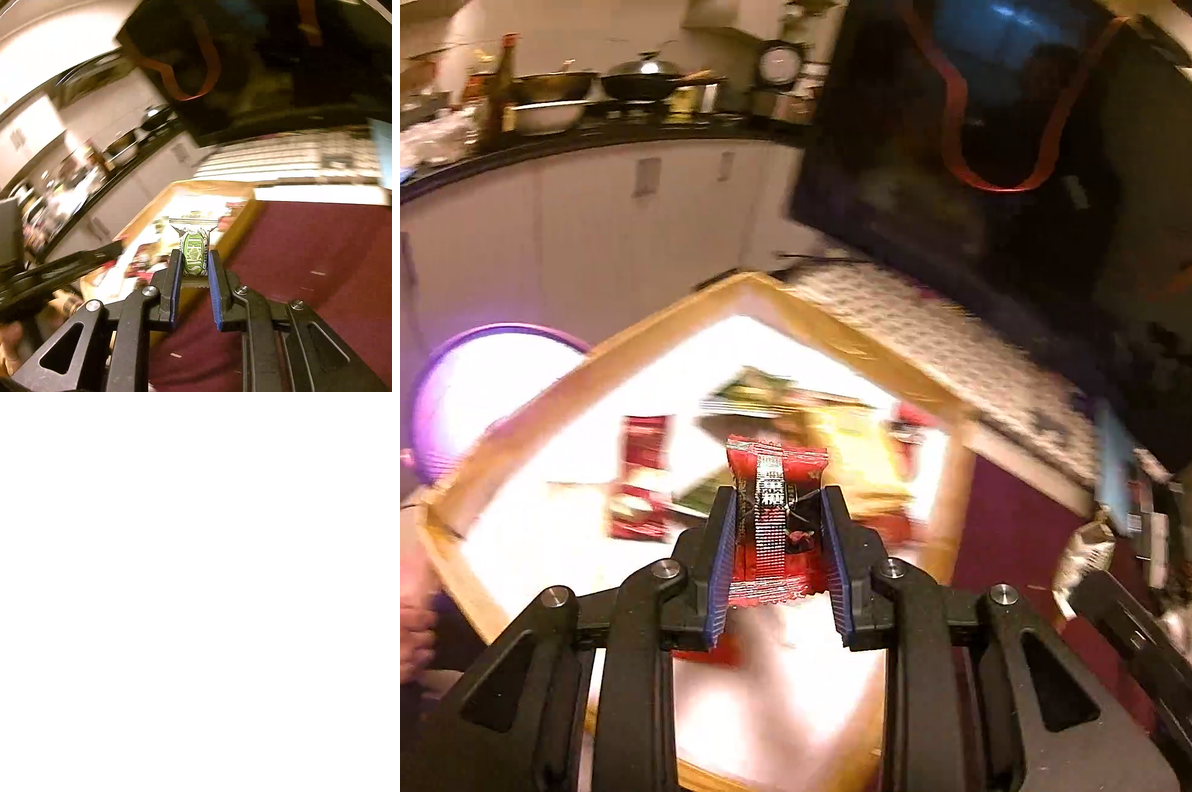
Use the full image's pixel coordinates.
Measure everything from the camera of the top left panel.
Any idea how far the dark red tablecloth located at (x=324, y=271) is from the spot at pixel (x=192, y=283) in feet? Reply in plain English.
Straight line: 0.5 ft.
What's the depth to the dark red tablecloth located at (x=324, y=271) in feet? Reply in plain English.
I'd say 0.5 ft.
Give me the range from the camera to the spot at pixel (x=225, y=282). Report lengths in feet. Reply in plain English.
The spot at pixel (x=225, y=282) sits about 0.3 ft away.
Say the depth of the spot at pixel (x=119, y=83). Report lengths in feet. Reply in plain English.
The camera is 4.6 ft from the spot at pixel (x=119, y=83).
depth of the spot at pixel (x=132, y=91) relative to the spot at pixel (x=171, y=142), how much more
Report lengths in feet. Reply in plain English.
by 0.8 ft
